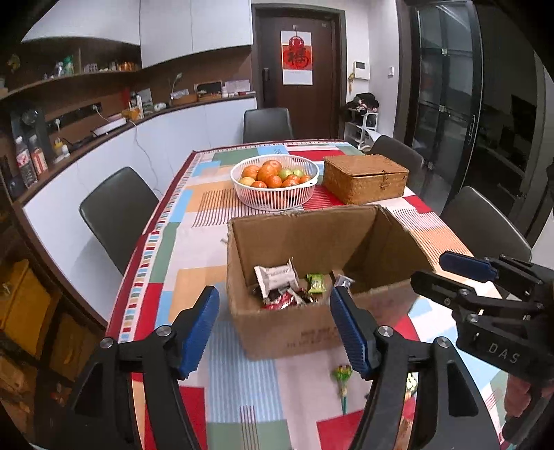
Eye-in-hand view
- the camera and the closed wicker box @ x=365, y=178 less than 0.27 metres apart? Answer yes or no.
- no
- camera to the white packet @ x=275, y=277 distance pls
Report lengths in m.
- 0.318 metres
- Please tell me the depth of the green-wrapped lollipop @ x=342, y=377 as seen from the camera. Report lengths in m.
- 0.227 metres
- Quick one: the surface at x=146, y=128 or the open cardboard box @ x=297, y=238, which is farther out from the camera?
- the surface at x=146, y=128
- Tell me which of the surface at x=349, y=154 and the surface at x=410, y=380 is more distant from the lens.
- the surface at x=349, y=154
